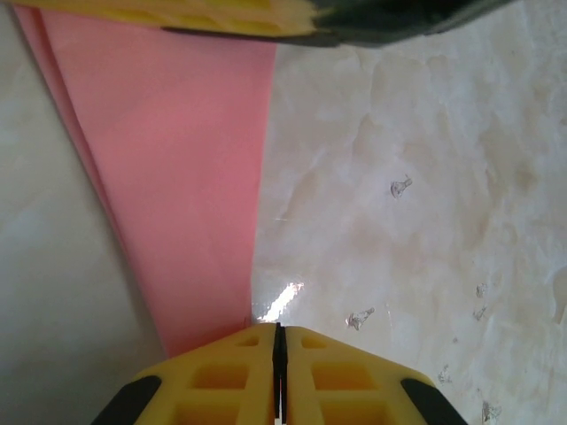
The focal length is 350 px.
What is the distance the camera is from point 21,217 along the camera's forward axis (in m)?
0.069

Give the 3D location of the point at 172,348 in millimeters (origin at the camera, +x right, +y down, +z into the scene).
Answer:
(-25, 31, 82)

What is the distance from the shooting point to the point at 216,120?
93mm

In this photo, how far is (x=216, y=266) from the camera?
0.294 feet

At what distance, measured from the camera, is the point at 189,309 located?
0.085 m

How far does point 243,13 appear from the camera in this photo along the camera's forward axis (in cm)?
5.3

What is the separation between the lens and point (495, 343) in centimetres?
16.6

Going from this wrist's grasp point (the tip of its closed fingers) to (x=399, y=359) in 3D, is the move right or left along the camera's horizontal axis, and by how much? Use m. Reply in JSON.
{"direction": "right", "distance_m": 0.044}

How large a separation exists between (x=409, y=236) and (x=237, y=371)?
0.303ft

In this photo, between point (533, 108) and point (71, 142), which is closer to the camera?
point (71, 142)

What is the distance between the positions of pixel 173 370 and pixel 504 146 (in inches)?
8.07

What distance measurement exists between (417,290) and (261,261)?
0.072 meters

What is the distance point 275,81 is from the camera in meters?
0.108

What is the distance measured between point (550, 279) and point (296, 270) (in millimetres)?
193

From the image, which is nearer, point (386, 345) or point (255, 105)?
point (255, 105)

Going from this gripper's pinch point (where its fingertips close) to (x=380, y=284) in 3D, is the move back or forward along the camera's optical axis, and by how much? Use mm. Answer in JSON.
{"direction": "forward", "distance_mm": 31}

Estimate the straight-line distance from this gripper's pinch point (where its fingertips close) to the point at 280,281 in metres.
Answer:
0.017

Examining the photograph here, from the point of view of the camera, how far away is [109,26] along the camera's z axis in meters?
0.079

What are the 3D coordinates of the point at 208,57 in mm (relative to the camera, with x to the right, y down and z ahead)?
(-18, -42, 93)

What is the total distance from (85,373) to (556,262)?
0.260 meters

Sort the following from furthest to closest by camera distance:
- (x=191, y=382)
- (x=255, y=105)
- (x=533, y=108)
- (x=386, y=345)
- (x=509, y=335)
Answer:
1. (x=533, y=108)
2. (x=509, y=335)
3. (x=386, y=345)
4. (x=255, y=105)
5. (x=191, y=382)

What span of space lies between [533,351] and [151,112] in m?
0.222

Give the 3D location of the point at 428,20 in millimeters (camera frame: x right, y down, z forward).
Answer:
(24, -31, 55)

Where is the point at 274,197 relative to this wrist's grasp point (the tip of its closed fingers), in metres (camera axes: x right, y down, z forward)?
(-0.002, -0.039, 0.010)

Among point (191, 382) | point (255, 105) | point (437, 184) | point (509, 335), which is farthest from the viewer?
point (509, 335)

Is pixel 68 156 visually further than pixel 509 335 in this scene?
No

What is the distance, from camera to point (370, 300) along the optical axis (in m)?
0.122
